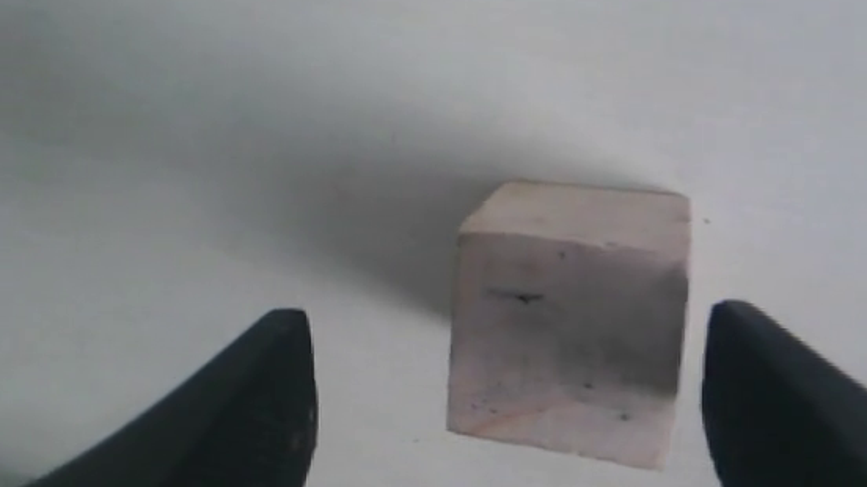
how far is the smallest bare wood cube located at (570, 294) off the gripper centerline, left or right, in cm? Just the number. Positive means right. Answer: +1.0
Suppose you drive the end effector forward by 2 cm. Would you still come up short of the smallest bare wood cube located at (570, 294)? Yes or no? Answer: no
